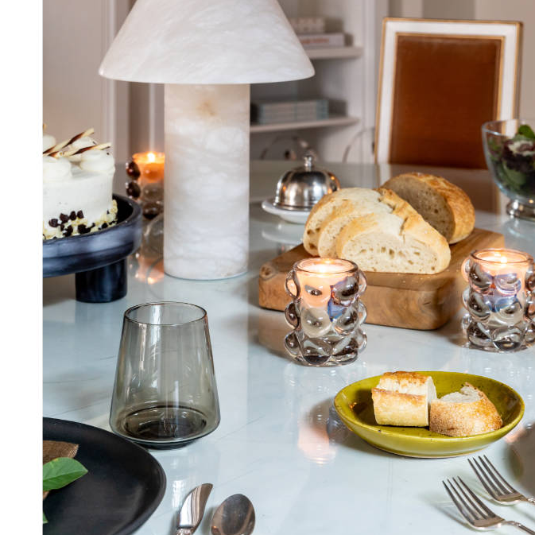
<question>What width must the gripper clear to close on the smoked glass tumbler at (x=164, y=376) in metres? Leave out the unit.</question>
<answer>0.09</answer>
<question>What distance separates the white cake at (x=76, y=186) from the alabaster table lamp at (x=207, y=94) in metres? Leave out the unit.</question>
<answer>0.23</answer>
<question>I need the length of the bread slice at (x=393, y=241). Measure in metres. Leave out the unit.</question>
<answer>0.12</answer>
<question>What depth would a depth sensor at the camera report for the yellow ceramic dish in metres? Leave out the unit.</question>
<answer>1.27</answer>
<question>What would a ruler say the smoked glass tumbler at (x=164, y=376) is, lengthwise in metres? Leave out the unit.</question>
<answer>0.12</answer>
